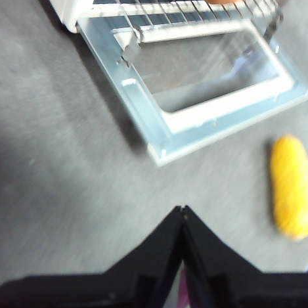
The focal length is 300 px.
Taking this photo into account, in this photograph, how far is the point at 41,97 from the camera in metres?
0.29

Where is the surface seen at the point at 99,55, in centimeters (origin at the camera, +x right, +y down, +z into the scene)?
(-5.2, -9.3, 28.9)

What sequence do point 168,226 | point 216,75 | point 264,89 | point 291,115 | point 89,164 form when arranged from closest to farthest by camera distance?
point 168,226 < point 89,164 < point 264,89 < point 216,75 < point 291,115

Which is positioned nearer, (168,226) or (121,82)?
(168,226)

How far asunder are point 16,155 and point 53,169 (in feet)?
0.10

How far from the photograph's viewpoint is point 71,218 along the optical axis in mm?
260

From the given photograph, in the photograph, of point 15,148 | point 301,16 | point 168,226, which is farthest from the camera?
point 301,16

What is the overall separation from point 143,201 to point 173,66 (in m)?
0.19

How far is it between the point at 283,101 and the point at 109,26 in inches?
9.16

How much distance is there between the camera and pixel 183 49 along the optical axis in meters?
0.41

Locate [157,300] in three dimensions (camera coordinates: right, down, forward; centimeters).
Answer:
(0.1, 3.7, 7.5)

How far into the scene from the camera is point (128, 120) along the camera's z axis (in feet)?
1.06

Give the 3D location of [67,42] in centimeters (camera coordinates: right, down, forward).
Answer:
(-9.2, -12.0, 33.3)

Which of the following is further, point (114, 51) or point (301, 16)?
point (301, 16)

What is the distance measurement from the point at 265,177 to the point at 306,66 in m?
0.29

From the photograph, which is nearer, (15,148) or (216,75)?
(15,148)

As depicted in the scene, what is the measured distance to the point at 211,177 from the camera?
340mm

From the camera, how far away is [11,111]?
27.7 cm

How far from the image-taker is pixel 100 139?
30.1cm

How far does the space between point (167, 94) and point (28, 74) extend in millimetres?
149

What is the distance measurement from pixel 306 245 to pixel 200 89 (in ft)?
0.80

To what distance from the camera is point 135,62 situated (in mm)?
361

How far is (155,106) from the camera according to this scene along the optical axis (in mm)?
290
